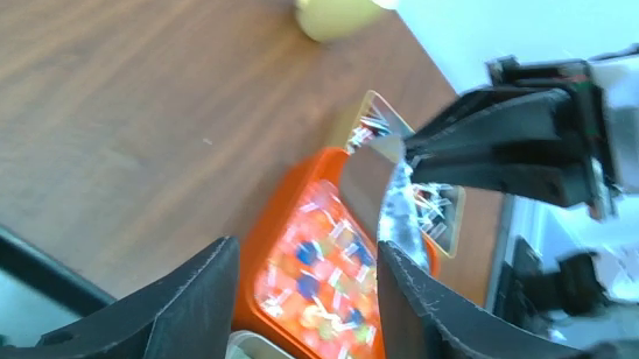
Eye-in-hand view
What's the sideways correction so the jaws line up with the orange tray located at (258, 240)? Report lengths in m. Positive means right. -0.053
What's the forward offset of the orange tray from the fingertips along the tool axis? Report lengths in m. 0.132
